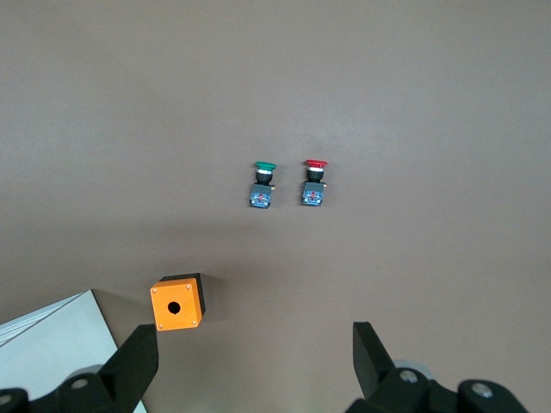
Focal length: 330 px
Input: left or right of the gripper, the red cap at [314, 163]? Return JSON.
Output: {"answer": "right"}
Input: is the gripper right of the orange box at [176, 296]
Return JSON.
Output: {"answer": true}
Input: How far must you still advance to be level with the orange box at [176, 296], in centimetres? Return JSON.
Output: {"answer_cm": 38.7}
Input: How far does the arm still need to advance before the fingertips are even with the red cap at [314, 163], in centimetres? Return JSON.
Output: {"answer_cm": 41.9}
